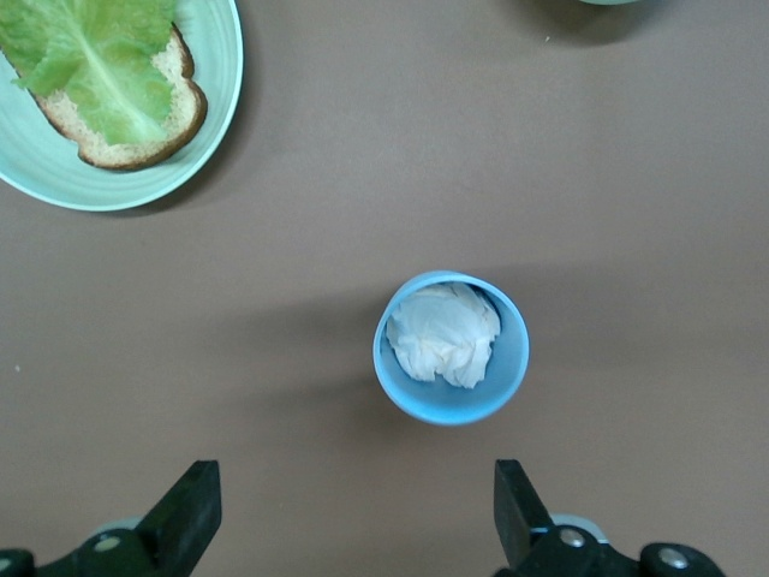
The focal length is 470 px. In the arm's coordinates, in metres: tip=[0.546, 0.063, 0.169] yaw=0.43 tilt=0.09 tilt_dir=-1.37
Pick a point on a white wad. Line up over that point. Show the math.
White wad: pixel (445, 334)
Going straight down, the gripper lands at: (372, 381)
Gap right in the picture ≈ 0.043 m
Gap up in the picture ≈ 0.014 m
Picture right, in the arm's axes = (cos(yaw), sin(yaw)) = (cos(0.43), sin(0.43)) = (0.909, 0.417)
Picture up, in the arm's axes = (-sin(yaw), cos(yaw)) = (-0.417, 0.909)
Move = gap right × picture right + gap up × picture up = 0.043 × (0.909, 0.417) + 0.014 × (-0.417, 0.909) = (0.033, 0.031) m
Target = tip + move = (0.546, 0.063) + (0.033, 0.031) = (0.579, 0.094) m
Distance to move = √(0.033² + 0.031²) = 0.045 m
Lined up to begin with (within 0.02 m)? 0.045 ≥ 0.02, so no
